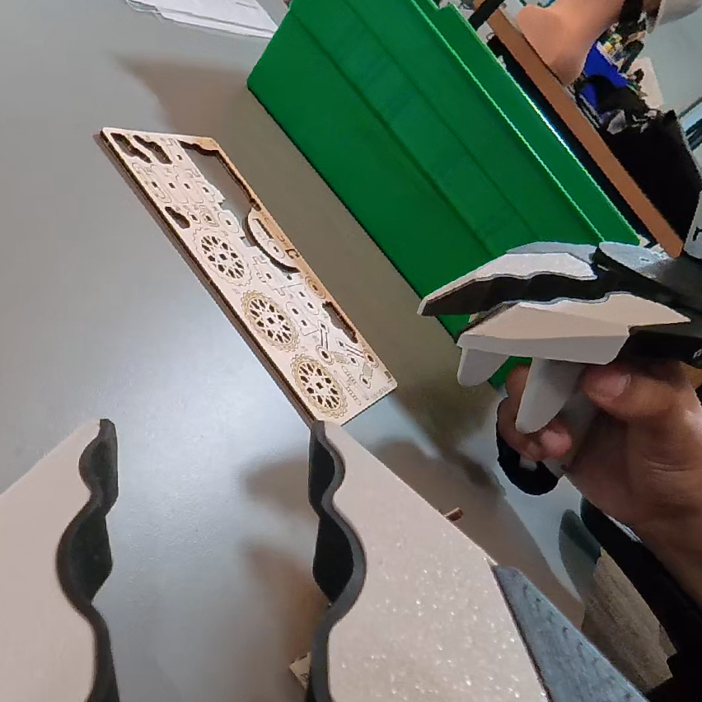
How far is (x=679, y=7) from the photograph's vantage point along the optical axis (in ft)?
5.549

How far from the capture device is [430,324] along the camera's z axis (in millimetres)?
469

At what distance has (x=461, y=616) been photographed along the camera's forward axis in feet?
0.273

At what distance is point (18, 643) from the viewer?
68 millimetres

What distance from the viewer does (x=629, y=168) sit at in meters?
1.697

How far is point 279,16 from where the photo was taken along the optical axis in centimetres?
65.8

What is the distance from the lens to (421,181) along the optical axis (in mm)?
461

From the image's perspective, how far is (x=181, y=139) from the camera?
35.1 centimetres
